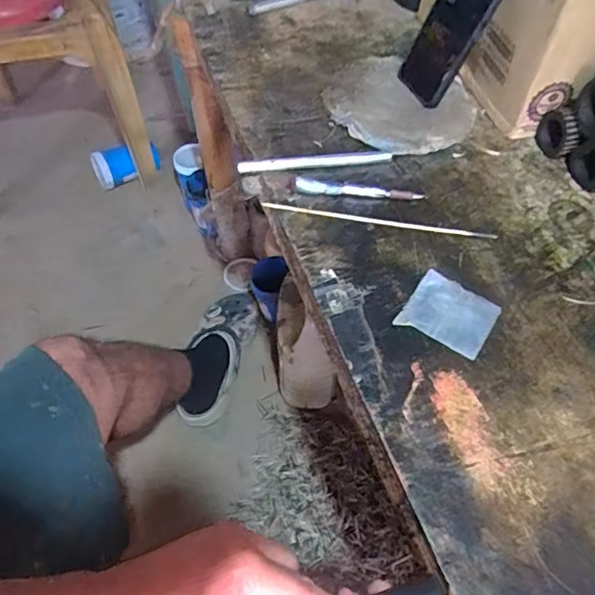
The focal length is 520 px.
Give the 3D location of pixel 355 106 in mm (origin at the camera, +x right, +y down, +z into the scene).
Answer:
(65, -216, 588)

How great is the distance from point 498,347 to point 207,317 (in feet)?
2.185

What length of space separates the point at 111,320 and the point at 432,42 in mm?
814

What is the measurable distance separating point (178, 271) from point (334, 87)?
2.009 ft

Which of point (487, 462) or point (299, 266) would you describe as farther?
point (299, 266)

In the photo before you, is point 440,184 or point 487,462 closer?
point 487,462

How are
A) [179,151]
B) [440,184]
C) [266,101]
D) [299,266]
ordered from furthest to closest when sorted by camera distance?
[179,151], [266,101], [440,184], [299,266]

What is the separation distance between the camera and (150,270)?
3.601 ft

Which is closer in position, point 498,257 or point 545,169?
point 498,257

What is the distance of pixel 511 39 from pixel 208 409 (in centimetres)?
71.8

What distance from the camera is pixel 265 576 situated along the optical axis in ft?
0.901

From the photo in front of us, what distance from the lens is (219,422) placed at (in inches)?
36.42

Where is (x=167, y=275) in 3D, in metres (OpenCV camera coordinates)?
(-0.277, -0.047, 1.109)

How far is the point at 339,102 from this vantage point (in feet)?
1.962

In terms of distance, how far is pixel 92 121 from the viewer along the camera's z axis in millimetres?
1444

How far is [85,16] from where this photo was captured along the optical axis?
94.3cm

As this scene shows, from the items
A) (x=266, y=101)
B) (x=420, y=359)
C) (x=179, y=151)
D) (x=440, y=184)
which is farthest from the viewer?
(x=179, y=151)

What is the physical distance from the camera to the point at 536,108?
0.553 m

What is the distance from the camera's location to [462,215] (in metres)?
0.514

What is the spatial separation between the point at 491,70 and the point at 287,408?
2.065 feet

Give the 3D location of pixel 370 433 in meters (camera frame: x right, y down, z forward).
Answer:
(0.058, 0.109, 0.417)

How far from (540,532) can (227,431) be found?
0.642m

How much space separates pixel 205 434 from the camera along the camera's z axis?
3.007ft
